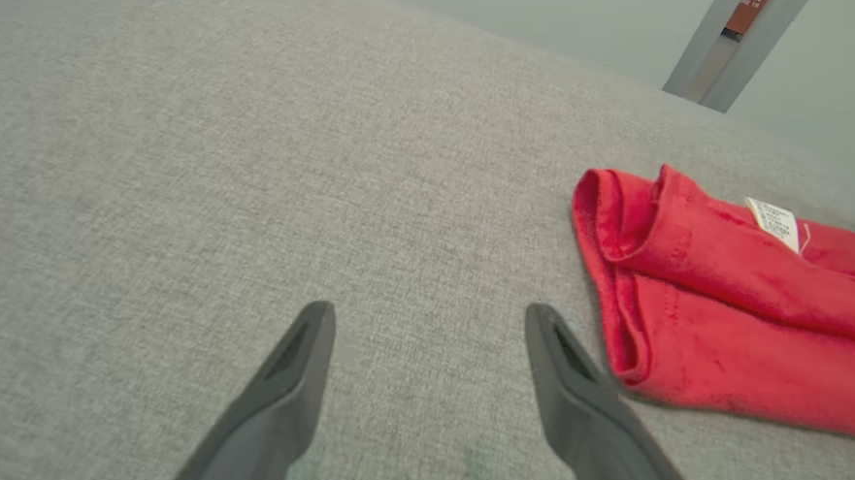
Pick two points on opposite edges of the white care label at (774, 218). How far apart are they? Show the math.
True size ≈ 3.0 cm
Opposite edges: (746, 199), (798, 235)
Size in pixels = √((798 − 746)² + (235 − 199)²) = 63 px
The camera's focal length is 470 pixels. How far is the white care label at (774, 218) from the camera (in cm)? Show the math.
Depth = focal length × true size ÷ size in pixels = 470 × 3.0 ÷ 63 = 22.4 cm
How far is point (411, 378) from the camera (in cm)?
15.0
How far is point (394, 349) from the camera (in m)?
0.155
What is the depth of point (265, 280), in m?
0.161
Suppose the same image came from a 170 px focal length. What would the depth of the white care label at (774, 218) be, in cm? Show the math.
Depth = focal length × true size ÷ size in pixels = 170 × 3.0 ÷ 63 = 8.1 cm
